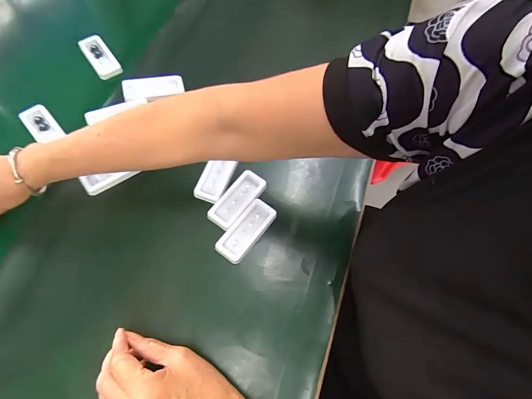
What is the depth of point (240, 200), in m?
0.387
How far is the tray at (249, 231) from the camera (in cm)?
37.5
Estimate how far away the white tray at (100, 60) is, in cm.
48.1
